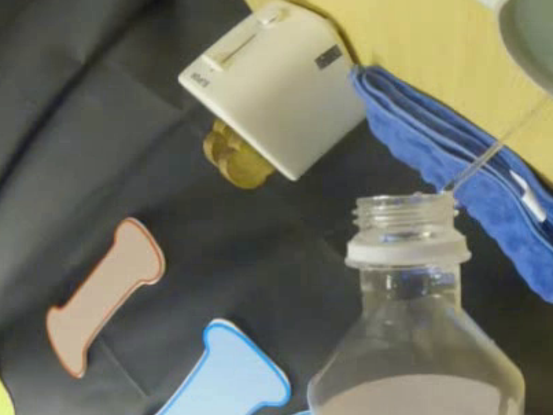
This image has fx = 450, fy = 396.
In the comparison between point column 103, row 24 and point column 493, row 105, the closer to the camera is point column 493, row 105.
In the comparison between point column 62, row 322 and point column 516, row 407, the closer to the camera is point column 516, row 407.
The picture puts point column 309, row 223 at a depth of 590 mm.
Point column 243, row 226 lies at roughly 636 mm from the camera.
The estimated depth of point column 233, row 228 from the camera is 642 mm.
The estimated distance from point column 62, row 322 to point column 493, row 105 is 805 mm.
